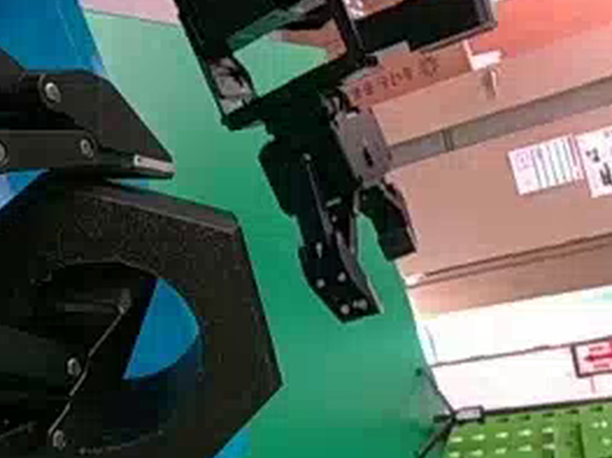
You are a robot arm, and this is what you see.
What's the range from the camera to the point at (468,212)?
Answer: about 83.2 inches
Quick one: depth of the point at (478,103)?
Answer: about 78.8 inches
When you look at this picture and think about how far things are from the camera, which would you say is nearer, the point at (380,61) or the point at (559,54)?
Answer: the point at (380,61)
